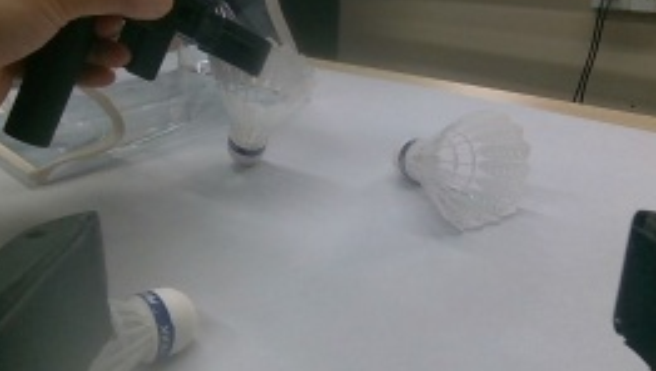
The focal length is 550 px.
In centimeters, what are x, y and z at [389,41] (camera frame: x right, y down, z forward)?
(20.4, -48.1, 183.4)

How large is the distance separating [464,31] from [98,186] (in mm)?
1500

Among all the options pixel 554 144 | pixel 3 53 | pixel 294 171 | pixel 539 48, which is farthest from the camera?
pixel 539 48

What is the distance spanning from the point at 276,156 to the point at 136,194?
0.10 m

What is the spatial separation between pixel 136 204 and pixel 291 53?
13.4 cm

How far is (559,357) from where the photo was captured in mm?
204

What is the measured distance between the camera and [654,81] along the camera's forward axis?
1.40 m

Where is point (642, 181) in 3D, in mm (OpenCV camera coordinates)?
(189, -2, 331)

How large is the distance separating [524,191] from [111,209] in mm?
244

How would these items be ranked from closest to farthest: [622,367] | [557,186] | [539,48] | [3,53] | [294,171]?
1. [622,367]
2. [3,53]
3. [557,186]
4. [294,171]
5. [539,48]

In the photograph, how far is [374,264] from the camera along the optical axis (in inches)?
10.26

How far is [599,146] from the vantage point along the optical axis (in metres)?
0.38

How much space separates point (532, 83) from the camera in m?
1.59

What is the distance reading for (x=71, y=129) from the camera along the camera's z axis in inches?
16.39

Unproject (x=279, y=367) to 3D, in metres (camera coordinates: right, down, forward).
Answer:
(-0.018, 0.068, 0.202)

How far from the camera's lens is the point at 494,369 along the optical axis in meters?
0.20

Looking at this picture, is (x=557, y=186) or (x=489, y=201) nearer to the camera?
(x=489, y=201)

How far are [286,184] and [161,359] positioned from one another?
0.16 metres

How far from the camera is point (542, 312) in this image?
0.745ft

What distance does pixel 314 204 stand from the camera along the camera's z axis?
31.6cm

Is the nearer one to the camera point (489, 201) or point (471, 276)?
point (471, 276)

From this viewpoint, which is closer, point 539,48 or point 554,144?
point 554,144
